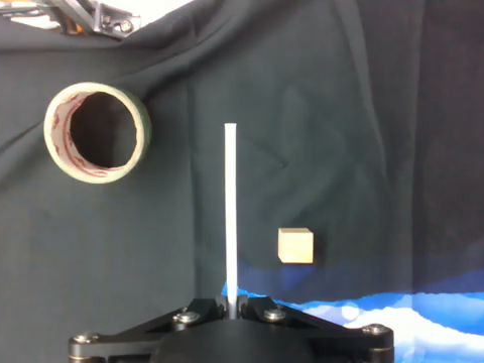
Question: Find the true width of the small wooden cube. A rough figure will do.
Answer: 0.03 meters

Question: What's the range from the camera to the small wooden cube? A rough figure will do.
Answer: 0.44 meters

